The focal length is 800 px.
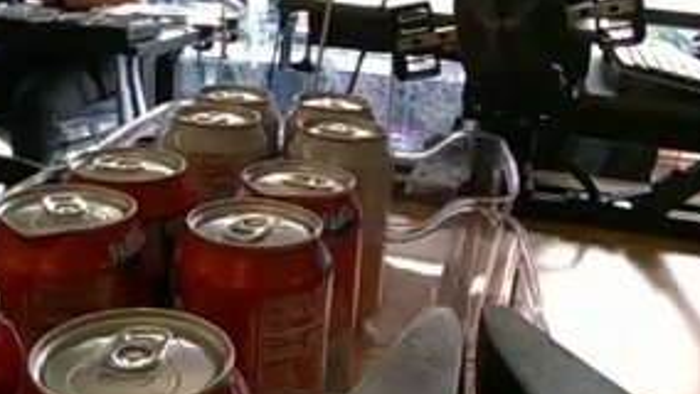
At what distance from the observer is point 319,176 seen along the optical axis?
15.37 inches

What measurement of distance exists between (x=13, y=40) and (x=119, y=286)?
209.2 cm

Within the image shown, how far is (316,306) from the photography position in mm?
317

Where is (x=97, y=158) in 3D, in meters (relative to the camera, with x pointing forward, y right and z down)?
(0.386, -0.121, -0.018)

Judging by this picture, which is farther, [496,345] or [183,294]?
[183,294]

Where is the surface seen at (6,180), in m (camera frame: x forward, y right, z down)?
(0.664, -0.283, -0.013)

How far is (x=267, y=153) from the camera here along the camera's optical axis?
19.50 inches

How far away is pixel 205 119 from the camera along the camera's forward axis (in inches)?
18.71

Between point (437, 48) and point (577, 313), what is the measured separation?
0.723 ft

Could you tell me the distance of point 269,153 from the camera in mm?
503

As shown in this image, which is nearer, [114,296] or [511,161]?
[114,296]

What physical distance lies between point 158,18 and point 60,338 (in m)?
2.357

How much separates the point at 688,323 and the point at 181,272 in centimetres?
40.8

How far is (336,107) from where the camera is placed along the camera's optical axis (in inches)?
21.28

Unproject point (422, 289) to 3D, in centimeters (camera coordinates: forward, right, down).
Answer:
(51.8, 4.8, 6.0)

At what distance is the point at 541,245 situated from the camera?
700 millimetres

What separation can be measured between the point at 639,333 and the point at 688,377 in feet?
0.187

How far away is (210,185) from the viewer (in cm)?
46.7

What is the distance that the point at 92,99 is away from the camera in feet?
9.701

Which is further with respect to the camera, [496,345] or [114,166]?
[114,166]

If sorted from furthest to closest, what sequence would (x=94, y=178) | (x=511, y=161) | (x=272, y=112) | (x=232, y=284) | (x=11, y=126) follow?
(x=11, y=126), (x=511, y=161), (x=272, y=112), (x=94, y=178), (x=232, y=284)

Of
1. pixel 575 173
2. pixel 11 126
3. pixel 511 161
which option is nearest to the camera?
pixel 511 161

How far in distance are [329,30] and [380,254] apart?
0.667 meters
